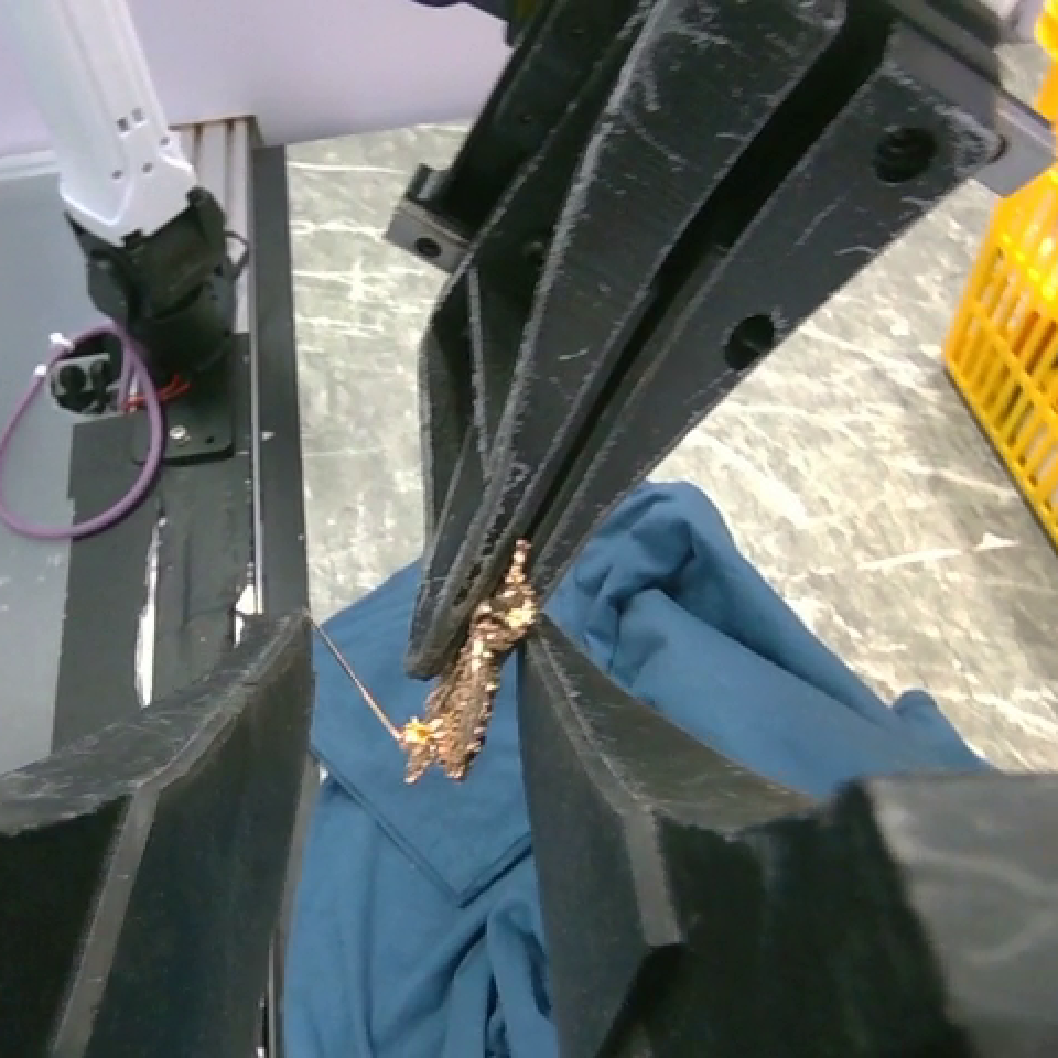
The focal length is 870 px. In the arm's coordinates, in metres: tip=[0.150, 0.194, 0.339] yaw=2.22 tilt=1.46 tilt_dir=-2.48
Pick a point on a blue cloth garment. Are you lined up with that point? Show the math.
Blue cloth garment: pixel (417, 957)
Going straight down, the gripper lands at: (414, 647)
Error right in the picture ≈ -0.028 m
Error up in the picture ≈ -0.012 m
Picture right, in the arm's axes = (cos(yaw), sin(yaw)) = (cos(2.22), sin(2.22)) = (-0.605, 0.797)
Picture up, in the arm's axes = (-sin(yaw), cos(yaw)) = (-0.797, -0.605)
Move = error right × picture right + error up × picture up = -0.028 × (-0.605, 0.797) + (-0.012) × (-0.797, -0.605) = (0.027, -0.015) m
Target = tip + move = (0.150, 0.194) + (0.027, -0.015) = (0.177, 0.179) m
Length of the move = √(0.027² + (-0.015)²) = 0.031 m
Lined up (within 0.02 m)? 0.031 ≥ 0.02, so no
